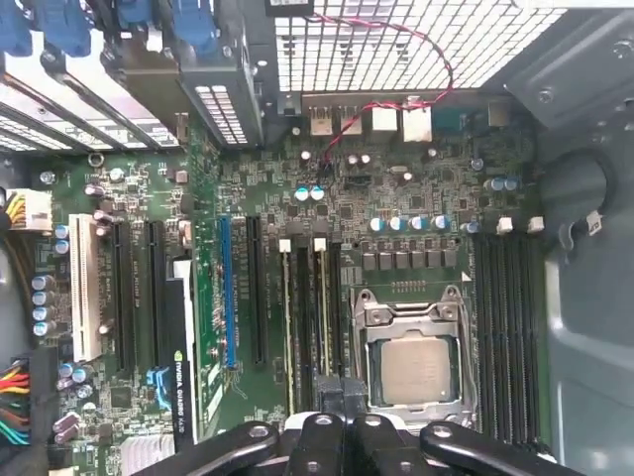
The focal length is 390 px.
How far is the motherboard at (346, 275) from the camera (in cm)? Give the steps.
True size ≈ 30.7 cm
Edge pixels: (54, 309), (538, 253)
Size in the image = √((538 − 54)² + (309 − 253)²) = 487 px
Distance from the camera = focal length × true size ÷ size in the image = 390 × 30.7 ÷ 487 = 24.6 cm
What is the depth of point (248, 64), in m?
0.157
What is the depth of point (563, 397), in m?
0.245
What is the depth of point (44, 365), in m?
0.223
